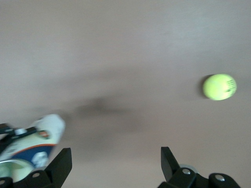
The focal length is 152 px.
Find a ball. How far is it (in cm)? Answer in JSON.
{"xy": [219, 87], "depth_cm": 37.6}
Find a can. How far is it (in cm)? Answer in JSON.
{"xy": [35, 144], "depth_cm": 28.6}
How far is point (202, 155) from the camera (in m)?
0.489
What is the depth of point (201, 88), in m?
0.435
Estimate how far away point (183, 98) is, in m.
0.448
